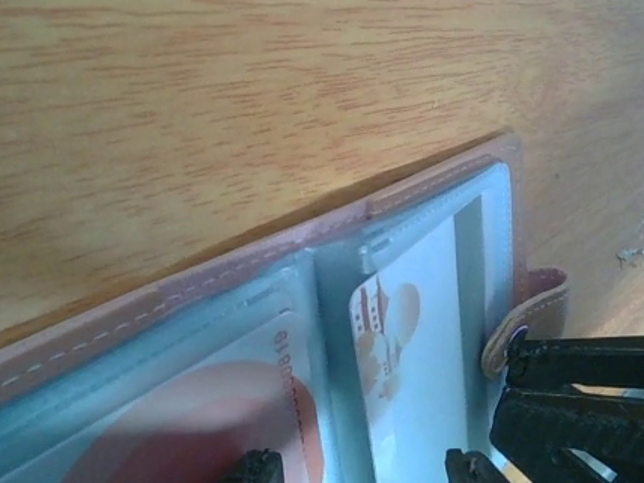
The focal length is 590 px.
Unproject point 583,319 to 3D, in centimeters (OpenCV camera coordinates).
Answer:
(9.5, 2.8, 20.6)

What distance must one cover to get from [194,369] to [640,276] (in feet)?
0.722

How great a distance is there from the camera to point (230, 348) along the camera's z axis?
0.289 ft

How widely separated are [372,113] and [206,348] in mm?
53

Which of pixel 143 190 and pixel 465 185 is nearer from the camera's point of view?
pixel 143 190

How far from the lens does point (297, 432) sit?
10.1 centimetres

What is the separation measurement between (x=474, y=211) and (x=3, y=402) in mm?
95

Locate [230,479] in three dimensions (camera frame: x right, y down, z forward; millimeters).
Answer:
(-12, 32, 79)

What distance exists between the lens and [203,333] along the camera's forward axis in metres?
0.086

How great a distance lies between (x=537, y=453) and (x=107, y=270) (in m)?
0.101

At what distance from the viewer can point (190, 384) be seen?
0.083 m

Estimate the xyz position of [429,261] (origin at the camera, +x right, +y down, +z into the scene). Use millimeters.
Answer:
(22, 4, 117)

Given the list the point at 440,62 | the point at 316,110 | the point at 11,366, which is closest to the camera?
the point at 11,366

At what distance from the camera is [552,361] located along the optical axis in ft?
0.474

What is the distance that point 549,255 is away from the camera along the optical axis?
17.6 cm

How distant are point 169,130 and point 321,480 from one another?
0.223ft

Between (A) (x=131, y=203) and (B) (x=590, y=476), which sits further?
(B) (x=590, y=476)

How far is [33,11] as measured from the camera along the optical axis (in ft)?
0.230

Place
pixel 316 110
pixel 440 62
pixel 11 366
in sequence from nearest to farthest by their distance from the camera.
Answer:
pixel 11 366 < pixel 316 110 < pixel 440 62

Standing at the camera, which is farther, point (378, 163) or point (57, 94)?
point (378, 163)

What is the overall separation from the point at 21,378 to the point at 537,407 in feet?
0.332

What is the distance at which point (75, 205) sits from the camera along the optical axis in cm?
7.7

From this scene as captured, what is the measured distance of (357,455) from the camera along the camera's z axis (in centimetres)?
11.2
